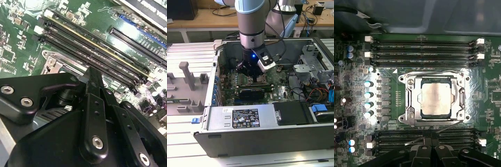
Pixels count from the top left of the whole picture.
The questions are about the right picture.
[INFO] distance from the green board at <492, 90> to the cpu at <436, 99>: 8.8 cm
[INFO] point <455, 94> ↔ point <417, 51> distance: 8.1 cm
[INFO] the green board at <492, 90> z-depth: 20.0 cm
